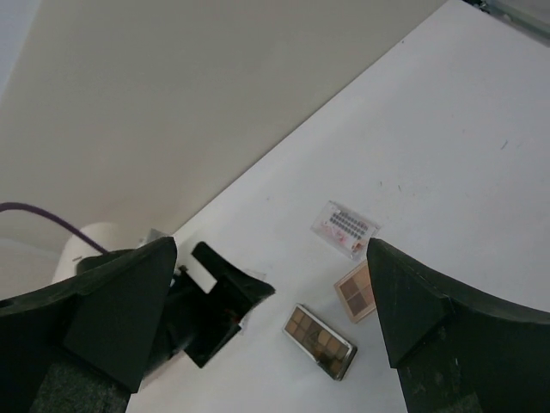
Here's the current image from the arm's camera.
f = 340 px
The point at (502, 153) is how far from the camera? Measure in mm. About 441 millimeters.
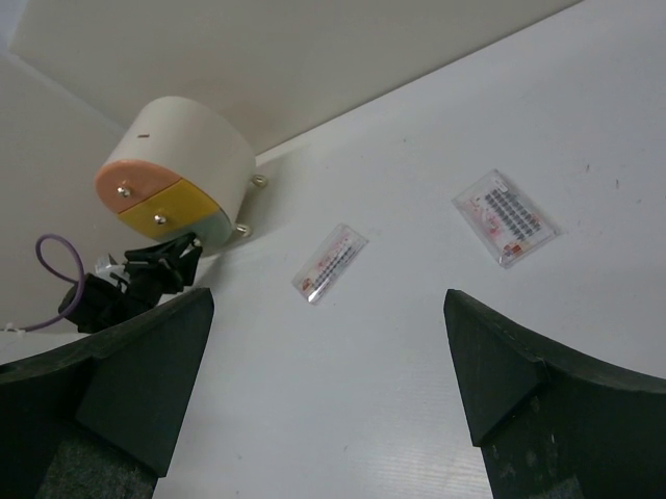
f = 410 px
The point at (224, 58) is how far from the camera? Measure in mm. About 735 millimeters.
